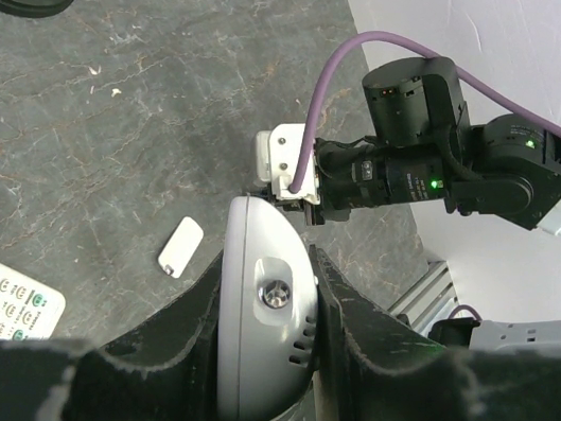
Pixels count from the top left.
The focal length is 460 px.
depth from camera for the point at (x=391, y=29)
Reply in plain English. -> 81.0 cm.
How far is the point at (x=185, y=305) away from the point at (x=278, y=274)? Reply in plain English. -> I'd say 2.2 cm.
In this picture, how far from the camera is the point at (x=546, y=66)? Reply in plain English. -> Depth: 68.1 cm.
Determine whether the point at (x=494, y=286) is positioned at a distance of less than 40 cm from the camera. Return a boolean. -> False
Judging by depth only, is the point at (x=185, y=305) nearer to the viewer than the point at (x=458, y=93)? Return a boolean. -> True
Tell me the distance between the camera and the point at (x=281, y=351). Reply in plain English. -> Around 9.0 cm.
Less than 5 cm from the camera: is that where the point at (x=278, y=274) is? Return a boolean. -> False
